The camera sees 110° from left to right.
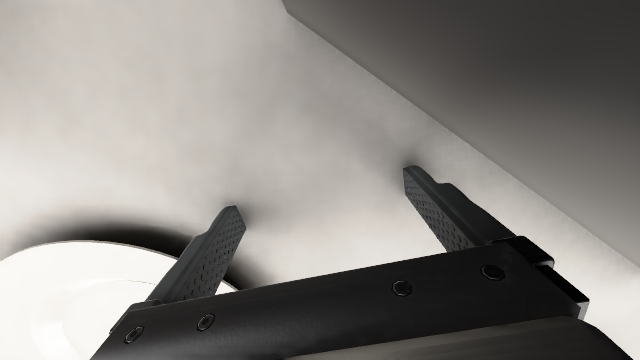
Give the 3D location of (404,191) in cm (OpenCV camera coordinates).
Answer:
(5.6, 0.8, 15.0)

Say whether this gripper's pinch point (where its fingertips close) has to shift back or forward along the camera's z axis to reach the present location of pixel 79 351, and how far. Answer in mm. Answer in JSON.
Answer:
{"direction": "forward", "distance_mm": 55}

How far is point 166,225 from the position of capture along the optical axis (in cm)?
16.0

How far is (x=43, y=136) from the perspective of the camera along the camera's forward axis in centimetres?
13.6

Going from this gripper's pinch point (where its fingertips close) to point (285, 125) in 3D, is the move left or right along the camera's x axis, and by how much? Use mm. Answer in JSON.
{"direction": "left", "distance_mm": 20}

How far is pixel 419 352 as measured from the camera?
0.041 meters

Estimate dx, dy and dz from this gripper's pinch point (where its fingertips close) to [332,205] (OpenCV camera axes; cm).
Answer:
(0.8, 0.4, 0.2)

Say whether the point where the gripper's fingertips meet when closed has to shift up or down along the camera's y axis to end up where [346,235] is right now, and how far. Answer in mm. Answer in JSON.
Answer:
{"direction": "down", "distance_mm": 27}

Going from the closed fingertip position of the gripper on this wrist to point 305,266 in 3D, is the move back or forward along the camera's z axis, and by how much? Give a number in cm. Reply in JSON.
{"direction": "forward", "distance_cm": 2.3}

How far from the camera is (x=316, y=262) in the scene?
173mm

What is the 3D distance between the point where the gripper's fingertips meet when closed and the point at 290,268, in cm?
6.4

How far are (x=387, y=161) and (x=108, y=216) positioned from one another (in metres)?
0.192

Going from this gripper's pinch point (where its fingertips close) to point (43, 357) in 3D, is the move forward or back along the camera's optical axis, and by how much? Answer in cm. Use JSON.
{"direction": "forward", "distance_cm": 4.3}

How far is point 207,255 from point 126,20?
0.404ft

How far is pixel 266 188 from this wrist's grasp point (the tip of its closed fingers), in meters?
0.036

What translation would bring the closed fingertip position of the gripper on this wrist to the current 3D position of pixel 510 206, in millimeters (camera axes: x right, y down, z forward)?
(129, 5, 2)

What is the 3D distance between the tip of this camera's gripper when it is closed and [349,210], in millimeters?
22

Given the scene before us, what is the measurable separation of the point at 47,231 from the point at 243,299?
0.655ft

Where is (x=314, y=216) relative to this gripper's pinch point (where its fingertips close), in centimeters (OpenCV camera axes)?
(-0.4, 1.2, 0.5)

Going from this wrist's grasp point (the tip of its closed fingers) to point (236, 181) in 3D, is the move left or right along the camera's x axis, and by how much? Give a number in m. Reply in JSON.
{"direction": "left", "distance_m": 0.054}
